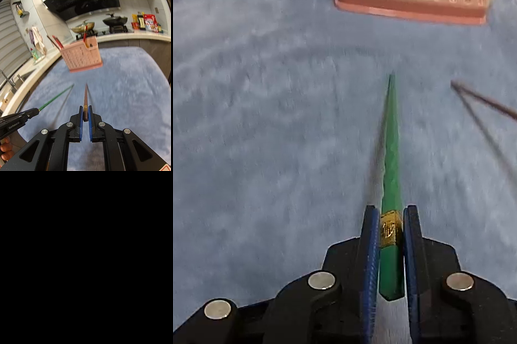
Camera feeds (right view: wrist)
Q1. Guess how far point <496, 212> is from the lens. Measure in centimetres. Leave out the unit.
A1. 23.5

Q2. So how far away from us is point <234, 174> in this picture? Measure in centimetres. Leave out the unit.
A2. 23.6

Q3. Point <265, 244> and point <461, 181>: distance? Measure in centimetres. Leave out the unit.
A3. 14.9

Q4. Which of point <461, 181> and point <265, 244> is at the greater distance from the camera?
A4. point <461, 181>

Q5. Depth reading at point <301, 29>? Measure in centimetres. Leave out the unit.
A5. 32.0

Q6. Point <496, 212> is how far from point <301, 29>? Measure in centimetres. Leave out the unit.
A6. 25.0

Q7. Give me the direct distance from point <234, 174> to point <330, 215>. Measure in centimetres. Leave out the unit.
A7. 7.5

